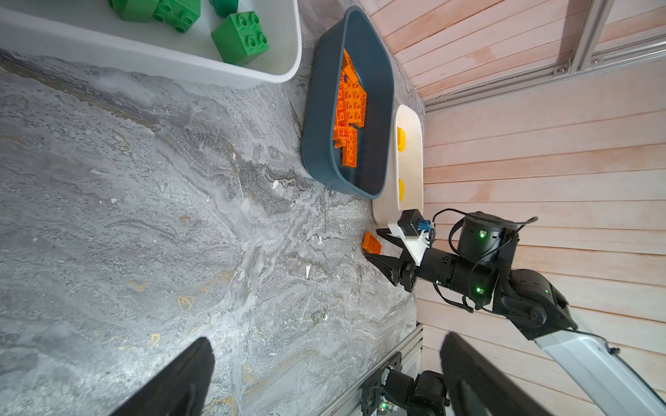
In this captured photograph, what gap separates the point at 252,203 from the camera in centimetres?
27.7

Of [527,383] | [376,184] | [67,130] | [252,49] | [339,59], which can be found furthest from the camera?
[527,383]

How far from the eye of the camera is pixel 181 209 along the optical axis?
219 mm

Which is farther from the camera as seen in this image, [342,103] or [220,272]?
[342,103]

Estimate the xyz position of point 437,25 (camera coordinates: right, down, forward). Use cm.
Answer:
(26.5, -41.9, 55.2)

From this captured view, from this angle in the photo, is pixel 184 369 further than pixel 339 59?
No

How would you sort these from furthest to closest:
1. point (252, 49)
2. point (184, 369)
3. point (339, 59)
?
1. point (339, 59)
2. point (252, 49)
3. point (184, 369)

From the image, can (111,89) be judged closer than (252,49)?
Yes

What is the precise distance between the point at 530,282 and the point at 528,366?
1.703ft

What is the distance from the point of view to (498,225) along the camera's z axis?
333mm

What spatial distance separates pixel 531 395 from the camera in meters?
0.643

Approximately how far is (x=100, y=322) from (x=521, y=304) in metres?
0.465

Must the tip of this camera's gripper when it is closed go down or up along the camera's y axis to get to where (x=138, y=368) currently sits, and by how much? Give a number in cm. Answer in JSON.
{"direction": "down", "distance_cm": 6.9}

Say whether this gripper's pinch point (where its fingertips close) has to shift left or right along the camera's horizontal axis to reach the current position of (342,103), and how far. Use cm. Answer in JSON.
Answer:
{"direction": "right", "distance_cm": 2.8}

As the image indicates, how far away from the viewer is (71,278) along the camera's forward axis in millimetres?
165

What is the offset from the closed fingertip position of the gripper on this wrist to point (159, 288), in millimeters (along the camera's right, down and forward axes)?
(-146, 10, 111)

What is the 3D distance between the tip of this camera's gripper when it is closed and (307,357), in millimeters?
305

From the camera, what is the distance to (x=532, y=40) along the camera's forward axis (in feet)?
1.875

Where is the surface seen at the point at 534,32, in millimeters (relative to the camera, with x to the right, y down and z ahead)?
(492, -403, 552)

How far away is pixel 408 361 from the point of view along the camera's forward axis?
2.290 feet

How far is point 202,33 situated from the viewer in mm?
228

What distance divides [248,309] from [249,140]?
0.185m

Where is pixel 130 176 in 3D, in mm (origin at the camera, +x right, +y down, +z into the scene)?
(-158, -29, 189)

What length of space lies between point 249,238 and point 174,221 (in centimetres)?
8.1

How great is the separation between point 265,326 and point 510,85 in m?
0.893

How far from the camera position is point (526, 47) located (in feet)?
1.948

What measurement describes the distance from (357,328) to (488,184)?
0.608m
